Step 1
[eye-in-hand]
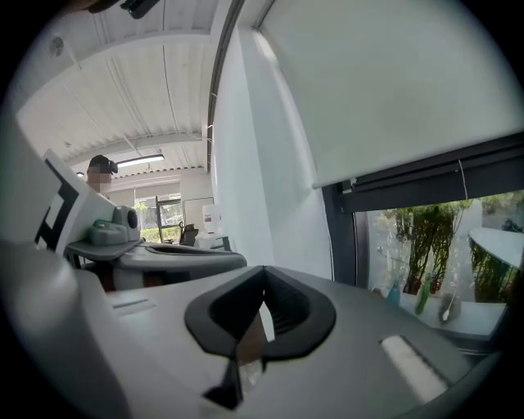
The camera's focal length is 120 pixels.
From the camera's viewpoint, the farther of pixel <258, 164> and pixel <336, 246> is pixel <336, 246>.
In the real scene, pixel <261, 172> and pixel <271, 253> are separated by 0.215 m, point to point.
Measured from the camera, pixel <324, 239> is 0.383 m away.
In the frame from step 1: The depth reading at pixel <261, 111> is 0.338 m.
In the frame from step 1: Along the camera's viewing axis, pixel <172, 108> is 1.422 m out.
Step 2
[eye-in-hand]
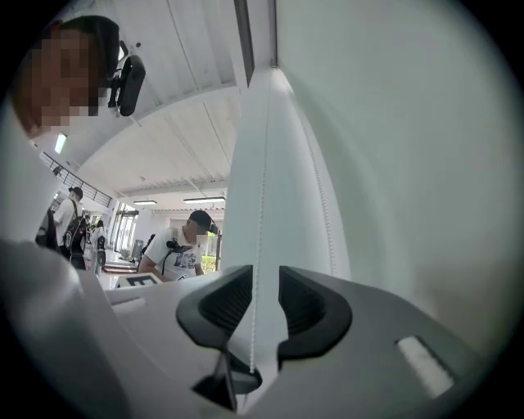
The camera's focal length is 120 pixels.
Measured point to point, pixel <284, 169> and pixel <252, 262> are 0.182 m apart.
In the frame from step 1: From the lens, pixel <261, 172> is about 0.315 m away.
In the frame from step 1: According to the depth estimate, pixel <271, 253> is 0.314 m from the camera.
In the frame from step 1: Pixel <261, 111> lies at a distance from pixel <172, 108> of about 2.244 m.
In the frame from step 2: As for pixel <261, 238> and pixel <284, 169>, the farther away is pixel <284, 169>.
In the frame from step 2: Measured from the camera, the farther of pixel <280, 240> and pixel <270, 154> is pixel <270, 154>.
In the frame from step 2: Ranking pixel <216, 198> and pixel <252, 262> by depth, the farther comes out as pixel <216, 198>.
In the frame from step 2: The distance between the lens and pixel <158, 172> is 2.426 m.
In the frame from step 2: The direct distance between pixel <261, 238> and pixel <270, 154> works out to 0.178 m.
